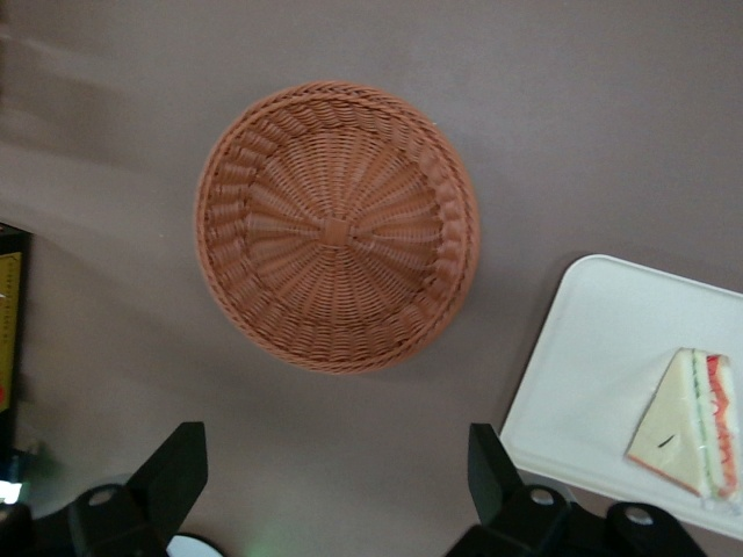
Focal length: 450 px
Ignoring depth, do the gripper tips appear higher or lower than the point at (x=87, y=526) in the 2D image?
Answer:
Higher
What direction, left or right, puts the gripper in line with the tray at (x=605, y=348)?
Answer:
Right
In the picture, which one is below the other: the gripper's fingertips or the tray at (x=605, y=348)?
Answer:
The gripper's fingertips
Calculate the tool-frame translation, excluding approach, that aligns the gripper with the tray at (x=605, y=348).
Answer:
Right 265 mm, down 71 mm
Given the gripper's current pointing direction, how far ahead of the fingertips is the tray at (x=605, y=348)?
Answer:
315 mm
